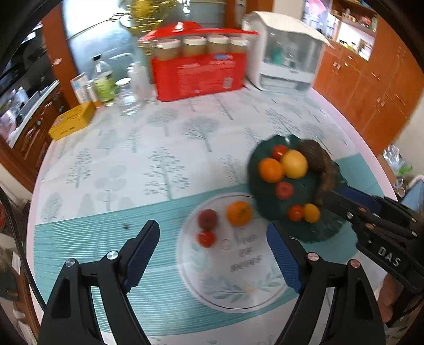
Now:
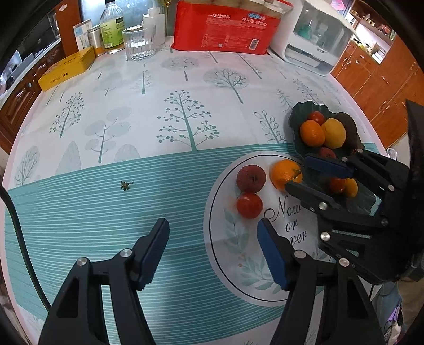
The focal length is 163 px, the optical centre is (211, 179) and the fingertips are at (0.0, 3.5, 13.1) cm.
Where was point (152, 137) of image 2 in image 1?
[141, 191]
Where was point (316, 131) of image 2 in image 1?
[271, 168]
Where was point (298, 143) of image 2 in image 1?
[258, 180]
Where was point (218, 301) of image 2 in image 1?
[187, 305]
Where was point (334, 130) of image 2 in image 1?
[293, 162]
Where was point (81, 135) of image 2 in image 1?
[92, 188]
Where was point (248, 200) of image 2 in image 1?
[205, 235]
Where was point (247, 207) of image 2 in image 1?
[205, 240]
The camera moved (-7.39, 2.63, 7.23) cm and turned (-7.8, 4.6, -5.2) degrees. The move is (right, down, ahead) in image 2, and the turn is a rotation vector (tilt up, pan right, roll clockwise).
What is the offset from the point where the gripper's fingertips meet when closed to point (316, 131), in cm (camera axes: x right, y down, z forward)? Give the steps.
In image 1: (271, 168)
Lens distortion: too large to triangulate
Depth by eye ≈ 20.4 cm
Right of the camera ≈ 16.1 cm
Down from the camera ≈ -7.4 cm
Offset = (right, down, depth) - fingertips = (16.1, -7.4, 20.4) - (0.0, 3.5, 13.1) = (16.1, -10.9, 7.3) cm
Would closing now pinch that exact spot? no
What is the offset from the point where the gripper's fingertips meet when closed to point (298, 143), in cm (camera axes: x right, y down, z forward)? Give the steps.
In image 1: (258, 180)
Lens distortion: too large to triangulate
Depth by eye ≈ 20.7 cm
Right of the camera ≈ 12.6 cm
Down from the camera ≈ -5.2 cm
Offset = (right, down, depth) - fingertips = (12.6, -5.2, 20.7) - (0.0, 3.5, 13.1) = (12.6, -8.7, 7.6) cm
Would closing now pinch that exact spot? no
